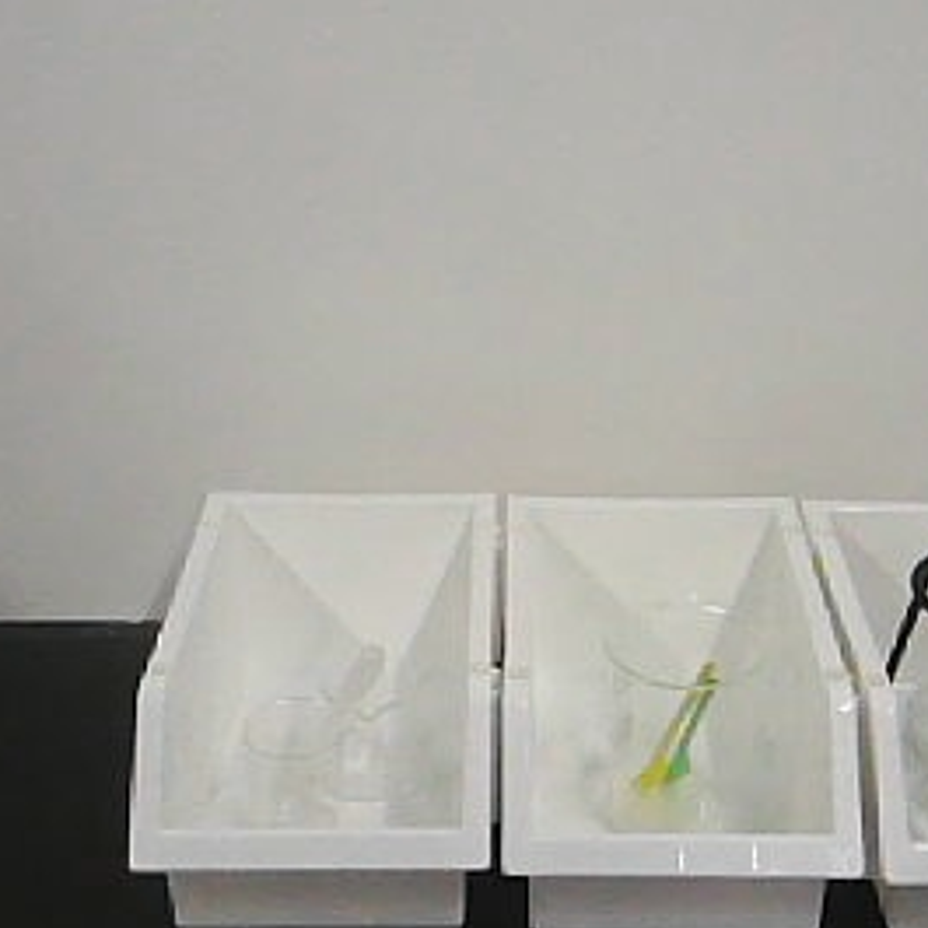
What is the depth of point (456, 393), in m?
0.961
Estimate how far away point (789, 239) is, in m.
0.919
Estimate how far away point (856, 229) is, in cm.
91.5
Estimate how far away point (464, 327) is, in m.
0.942
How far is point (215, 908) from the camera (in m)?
0.765
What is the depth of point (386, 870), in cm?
74.9
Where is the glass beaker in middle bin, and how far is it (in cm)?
(674, 751), 83.7 cm
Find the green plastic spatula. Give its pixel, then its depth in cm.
(681, 768), 84.3 cm
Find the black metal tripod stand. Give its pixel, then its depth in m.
(922, 569), 0.909 m
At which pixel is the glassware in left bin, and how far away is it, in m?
(351, 765), 0.876 m
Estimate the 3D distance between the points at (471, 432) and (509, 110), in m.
0.183
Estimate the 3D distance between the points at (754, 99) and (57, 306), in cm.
38.9
